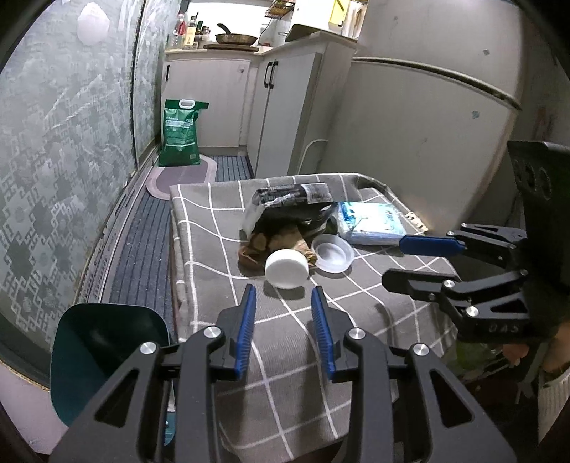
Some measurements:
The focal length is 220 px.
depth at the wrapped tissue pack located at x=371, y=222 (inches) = 8.7
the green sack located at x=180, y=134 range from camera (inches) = 42.8
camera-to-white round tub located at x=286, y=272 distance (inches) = 5.9
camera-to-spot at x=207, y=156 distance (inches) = 53.3
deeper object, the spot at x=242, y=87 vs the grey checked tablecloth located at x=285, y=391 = spot at x=242, y=87
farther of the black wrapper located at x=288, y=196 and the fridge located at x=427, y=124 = fridge
